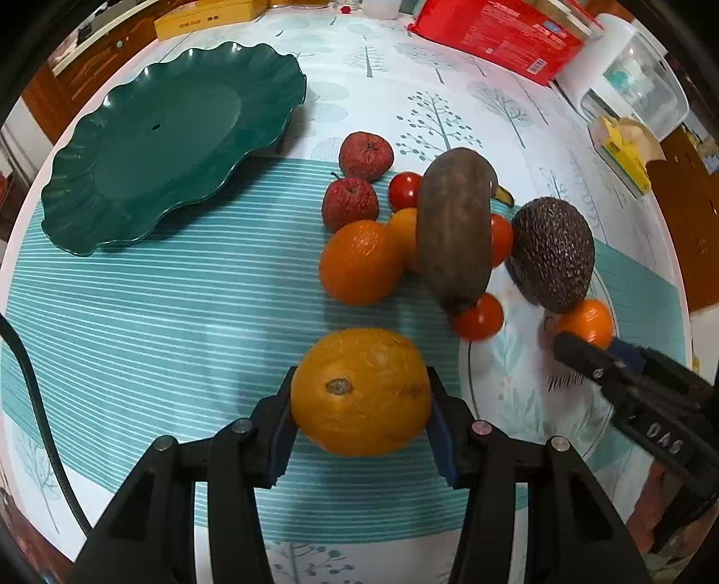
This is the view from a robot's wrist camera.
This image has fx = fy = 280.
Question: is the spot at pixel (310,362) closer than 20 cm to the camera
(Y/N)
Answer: Y

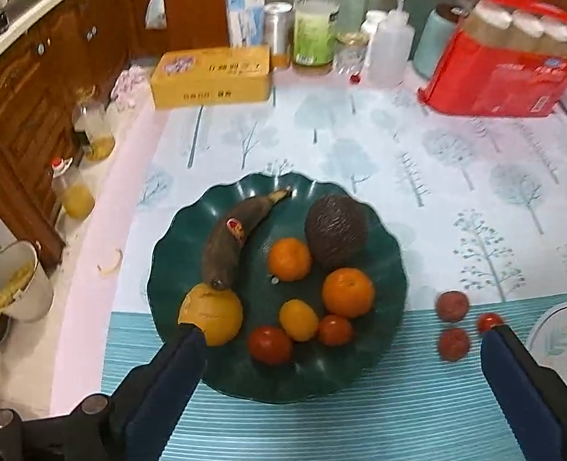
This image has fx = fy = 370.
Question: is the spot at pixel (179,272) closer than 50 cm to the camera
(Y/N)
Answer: Y

